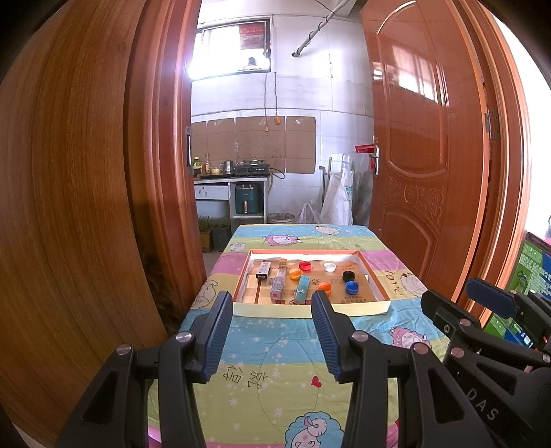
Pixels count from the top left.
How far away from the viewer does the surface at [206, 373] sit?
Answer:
6.4 centimeters.
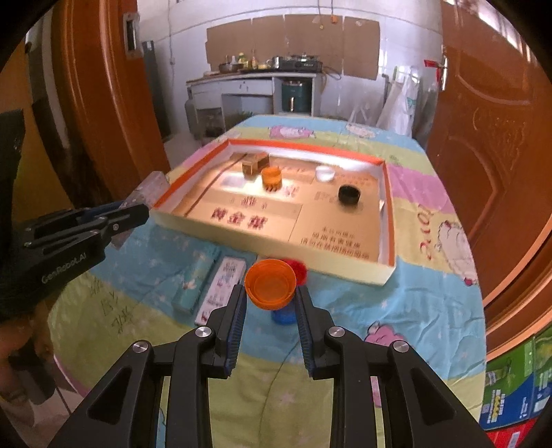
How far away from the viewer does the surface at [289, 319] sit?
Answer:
17.1 centimeters.
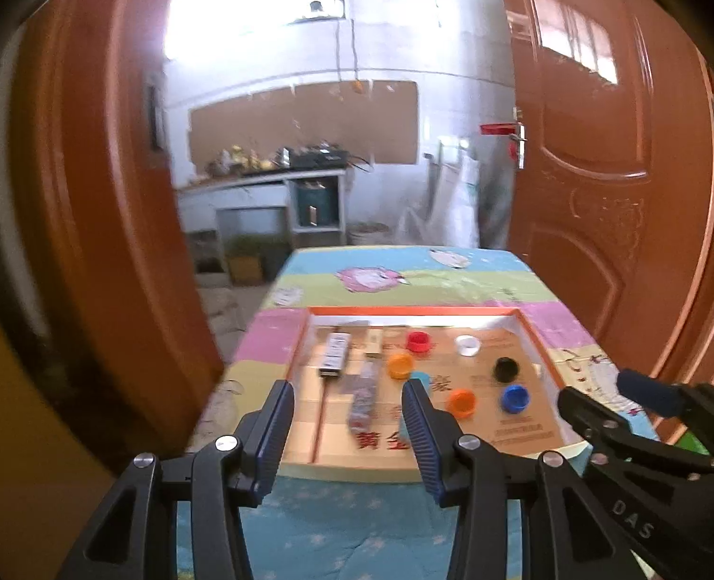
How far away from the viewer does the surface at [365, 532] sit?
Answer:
16.4 centimeters.
